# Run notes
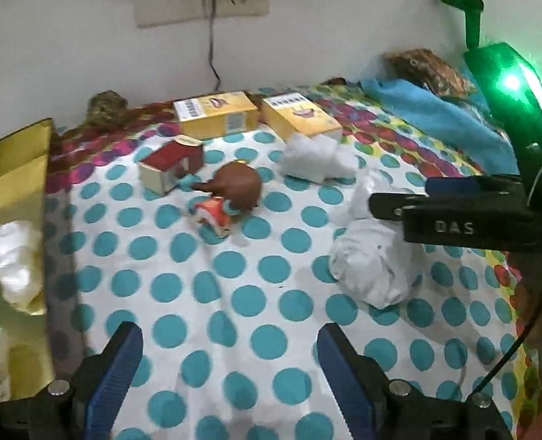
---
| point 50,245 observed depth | 21.5 centimetres |
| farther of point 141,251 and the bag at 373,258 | Point 141,251 |
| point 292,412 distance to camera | 15.5 centimetres |
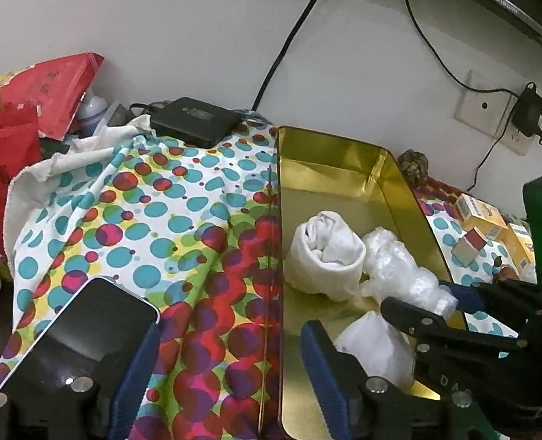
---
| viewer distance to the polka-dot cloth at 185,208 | 30.5 centimetres |
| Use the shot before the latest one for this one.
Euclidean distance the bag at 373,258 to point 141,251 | 16.9 centimetres |
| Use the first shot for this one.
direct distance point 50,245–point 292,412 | 23.6 centimetres |
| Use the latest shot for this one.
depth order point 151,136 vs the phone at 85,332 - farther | Point 151,136 |
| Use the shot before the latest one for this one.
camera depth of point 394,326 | 19.7 centimetres |
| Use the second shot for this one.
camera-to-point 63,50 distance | 41.0 centimetres |
